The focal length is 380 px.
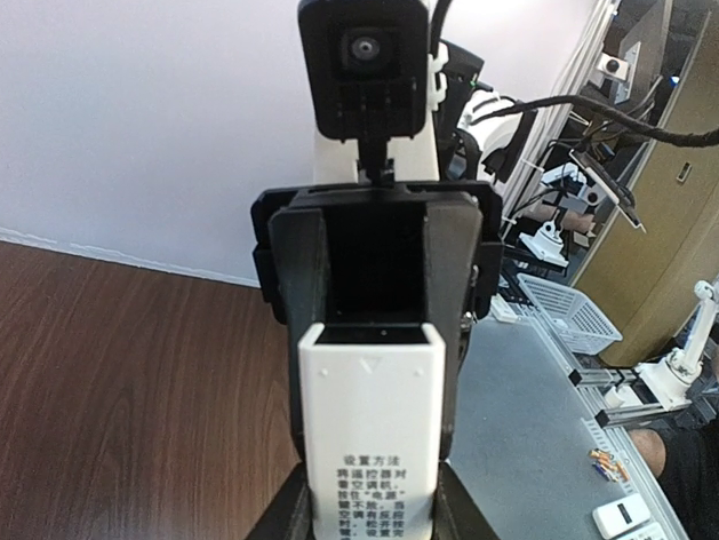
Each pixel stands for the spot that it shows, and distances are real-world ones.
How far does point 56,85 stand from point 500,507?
2.876ft

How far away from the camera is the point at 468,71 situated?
18.5 centimetres

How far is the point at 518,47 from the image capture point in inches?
20.75

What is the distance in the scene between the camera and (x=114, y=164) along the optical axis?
0.513 metres

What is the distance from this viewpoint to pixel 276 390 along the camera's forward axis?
1.538ft

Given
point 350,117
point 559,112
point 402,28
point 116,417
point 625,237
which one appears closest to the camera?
point 402,28

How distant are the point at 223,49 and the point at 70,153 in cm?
30.2

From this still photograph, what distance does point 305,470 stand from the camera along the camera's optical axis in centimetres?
8.3

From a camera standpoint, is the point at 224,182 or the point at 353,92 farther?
the point at 224,182

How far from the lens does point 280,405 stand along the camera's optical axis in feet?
1.480

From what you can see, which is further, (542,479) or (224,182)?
(224,182)

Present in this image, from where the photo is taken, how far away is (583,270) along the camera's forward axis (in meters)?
2.708

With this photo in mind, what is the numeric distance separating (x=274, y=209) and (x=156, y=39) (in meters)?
0.490

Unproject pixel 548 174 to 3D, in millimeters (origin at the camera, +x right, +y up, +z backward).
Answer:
(359, 184, -661)

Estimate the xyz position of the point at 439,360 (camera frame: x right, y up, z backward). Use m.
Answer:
(0.015, -0.017, -0.071)

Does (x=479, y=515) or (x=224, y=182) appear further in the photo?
(x=224, y=182)

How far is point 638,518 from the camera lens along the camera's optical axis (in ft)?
1.312

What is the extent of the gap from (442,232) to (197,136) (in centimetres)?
52.4

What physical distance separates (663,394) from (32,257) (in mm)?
1331

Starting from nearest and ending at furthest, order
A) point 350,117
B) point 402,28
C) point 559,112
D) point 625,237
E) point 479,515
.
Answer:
point 479,515
point 402,28
point 350,117
point 559,112
point 625,237

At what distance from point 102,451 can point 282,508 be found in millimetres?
375

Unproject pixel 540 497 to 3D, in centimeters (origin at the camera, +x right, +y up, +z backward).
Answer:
(25.1, -31.5, -43.0)

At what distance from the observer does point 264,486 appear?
353mm
